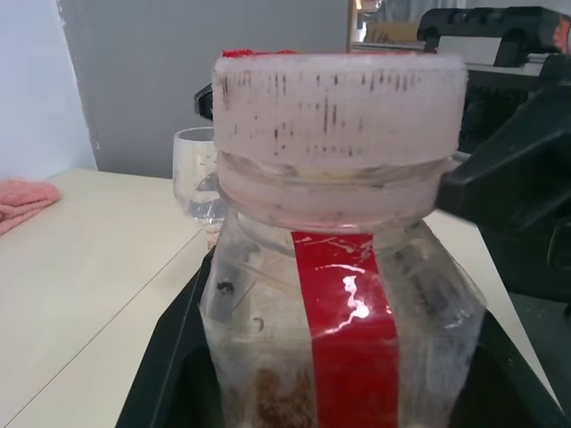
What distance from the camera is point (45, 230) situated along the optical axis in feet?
1.68

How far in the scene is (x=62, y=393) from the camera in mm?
274

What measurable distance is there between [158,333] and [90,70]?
0.81m

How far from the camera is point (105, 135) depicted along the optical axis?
0.76 metres

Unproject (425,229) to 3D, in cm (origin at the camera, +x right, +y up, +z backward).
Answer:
(2.6, -0.2, -6.6)

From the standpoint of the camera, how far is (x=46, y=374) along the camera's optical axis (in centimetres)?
29.0

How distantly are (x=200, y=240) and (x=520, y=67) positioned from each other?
1.383 feet

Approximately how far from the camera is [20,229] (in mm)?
513

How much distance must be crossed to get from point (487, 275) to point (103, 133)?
30.36 inches

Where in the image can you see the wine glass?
(195, 174)

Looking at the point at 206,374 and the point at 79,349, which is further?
the point at 79,349

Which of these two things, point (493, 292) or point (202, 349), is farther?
point (493, 292)

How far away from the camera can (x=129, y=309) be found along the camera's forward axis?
0.36 m

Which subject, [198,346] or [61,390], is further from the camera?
[61,390]

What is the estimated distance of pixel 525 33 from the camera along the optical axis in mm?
113

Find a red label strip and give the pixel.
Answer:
(345, 313)

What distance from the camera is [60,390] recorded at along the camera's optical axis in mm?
277

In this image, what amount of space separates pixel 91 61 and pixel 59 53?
60 mm

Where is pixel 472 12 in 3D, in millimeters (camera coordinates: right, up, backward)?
(68, 75, -126)
